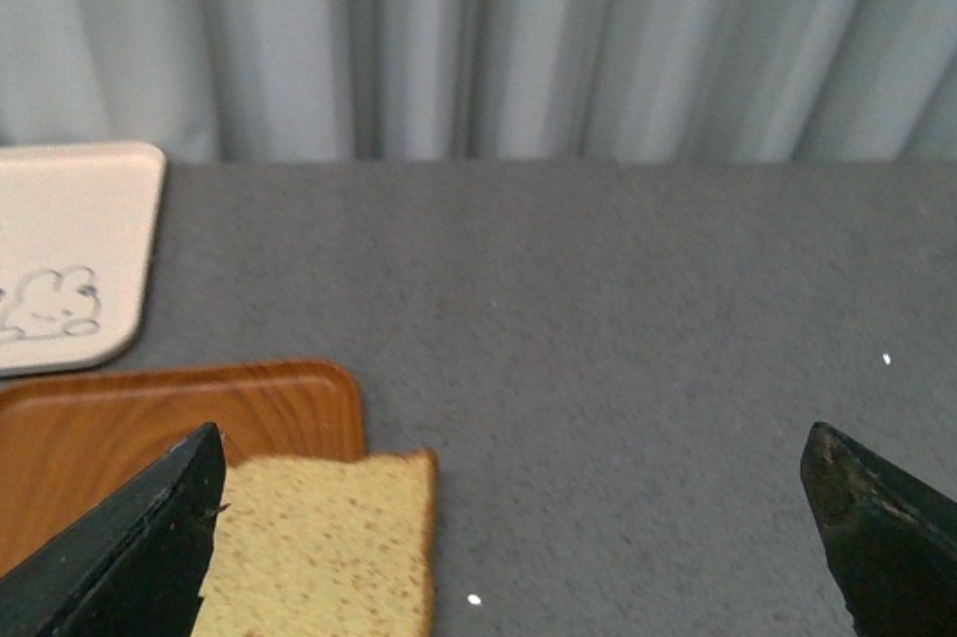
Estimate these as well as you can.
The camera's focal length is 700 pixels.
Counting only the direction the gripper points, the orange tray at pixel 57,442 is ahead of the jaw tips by 21.6 centimeters.
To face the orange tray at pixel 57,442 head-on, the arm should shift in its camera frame down.
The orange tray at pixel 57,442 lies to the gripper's left.
